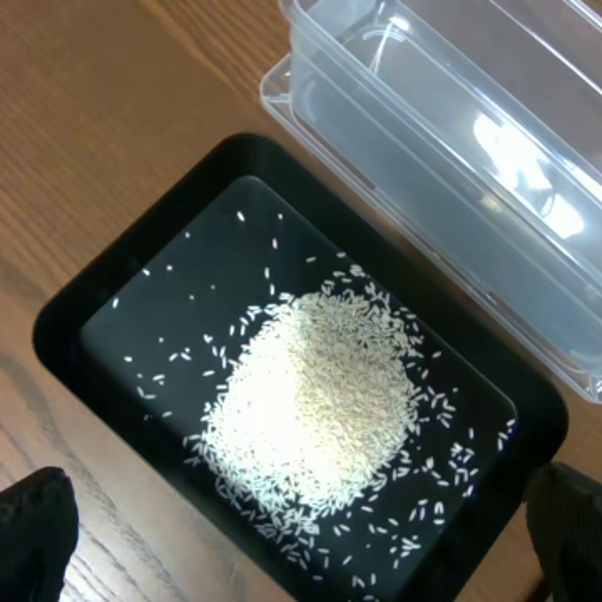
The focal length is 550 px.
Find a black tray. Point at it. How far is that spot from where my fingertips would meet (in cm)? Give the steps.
Where the fingertips would meet: at (293, 494), depth ≈ 9.5 cm
Black tray: at (181, 303), depth ≈ 34.4 cm
Ahead = object depth - fingertip depth = 34.4 - 9.5 = 24.9 cm
Right of the fingertips ≈ -7.4 cm
Down from the fingertips ≈ -3.3 cm
Distance = sqrt(ahead^2 + right^2 + down^2) = sqrt(24.9^2 + (-7.4)^2 + (-3.3)^2) = 26.2 cm
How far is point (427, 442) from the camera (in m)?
0.34
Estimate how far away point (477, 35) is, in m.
0.38
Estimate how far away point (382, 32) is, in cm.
40.6
